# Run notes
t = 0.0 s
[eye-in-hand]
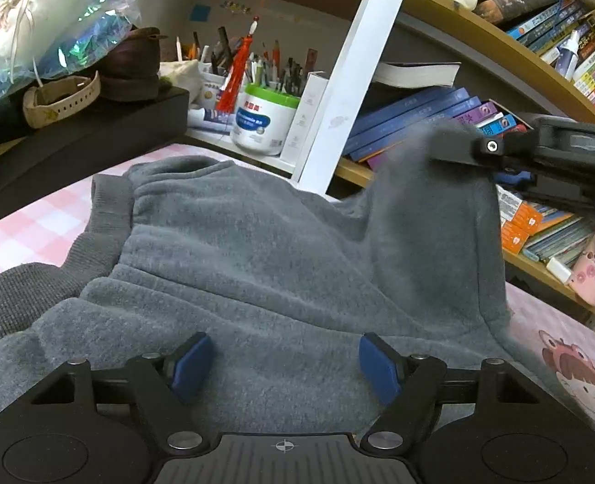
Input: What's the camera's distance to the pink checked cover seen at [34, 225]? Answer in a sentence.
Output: The camera's distance to the pink checked cover seen at [34, 225] comes out to 19.0 cm.
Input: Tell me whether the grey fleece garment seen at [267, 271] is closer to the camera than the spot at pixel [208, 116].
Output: yes
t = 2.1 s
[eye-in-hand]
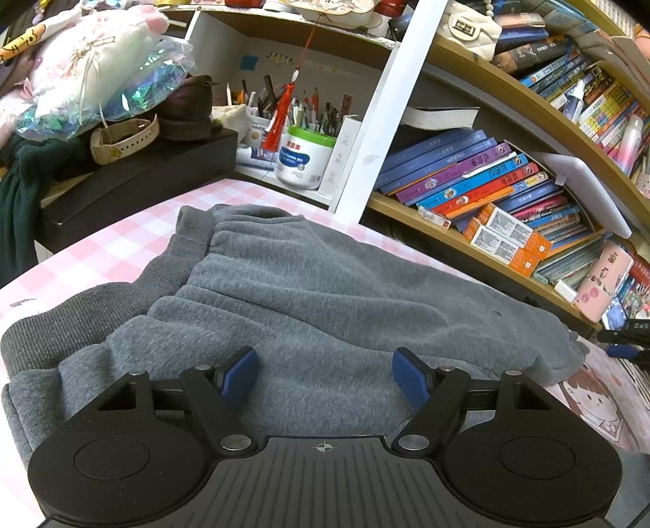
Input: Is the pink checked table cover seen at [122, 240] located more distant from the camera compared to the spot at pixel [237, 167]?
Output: no
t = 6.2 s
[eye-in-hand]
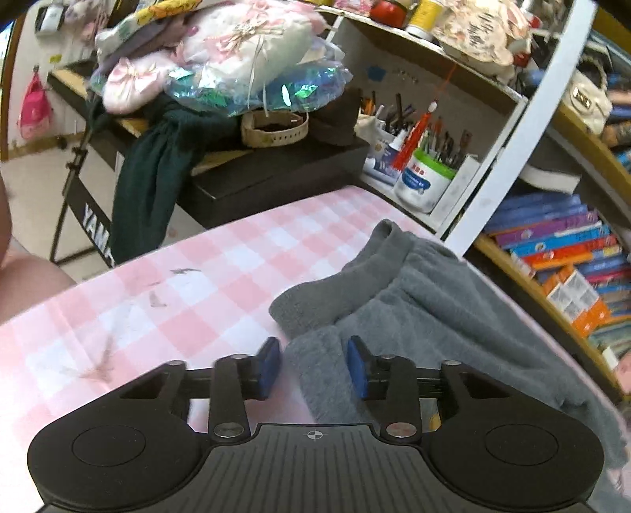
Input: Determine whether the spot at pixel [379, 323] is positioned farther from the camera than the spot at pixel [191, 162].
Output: no
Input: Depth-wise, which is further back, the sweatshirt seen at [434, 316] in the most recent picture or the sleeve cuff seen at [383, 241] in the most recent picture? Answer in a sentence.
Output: Of the two, the sweatshirt seen at [434, 316] in the most recent picture and the sleeve cuff seen at [383, 241] in the most recent picture, the farther is the sleeve cuff.
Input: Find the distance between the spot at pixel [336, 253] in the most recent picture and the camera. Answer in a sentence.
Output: Along the camera's viewing axis, the spot at pixel [336, 253] in the most recent picture is 28.5 cm out.
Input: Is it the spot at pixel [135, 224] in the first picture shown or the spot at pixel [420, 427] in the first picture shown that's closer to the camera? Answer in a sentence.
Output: Of the spot at pixel [135, 224] in the first picture shown and the spot at pixel [420, 427] in the first picture shown, nearest the camera position is the spot at pixel [420, 427] in the first picture shown.
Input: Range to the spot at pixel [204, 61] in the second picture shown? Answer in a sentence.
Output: The scene depth at the spot at pixel [204, 61] in the second picture shown is 49.1 cm.
